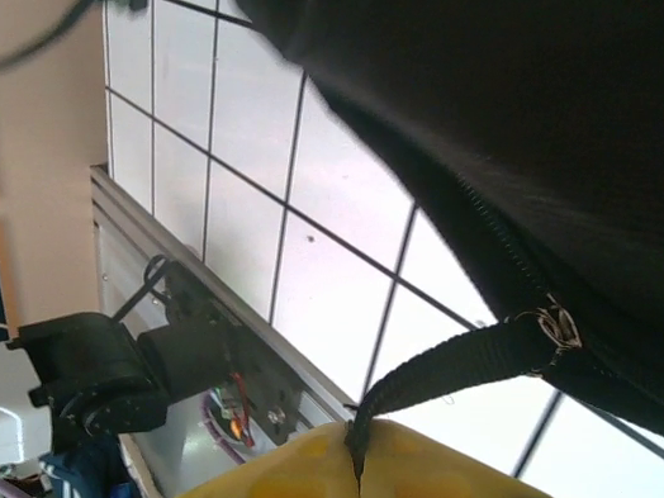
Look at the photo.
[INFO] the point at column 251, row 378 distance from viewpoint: 16 inches
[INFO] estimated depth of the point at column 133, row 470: 27 inches
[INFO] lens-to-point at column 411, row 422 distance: 11 inches
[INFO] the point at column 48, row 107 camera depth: 21 inches
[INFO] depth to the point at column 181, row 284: 18 inches
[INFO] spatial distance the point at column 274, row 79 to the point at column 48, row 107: 14 inches
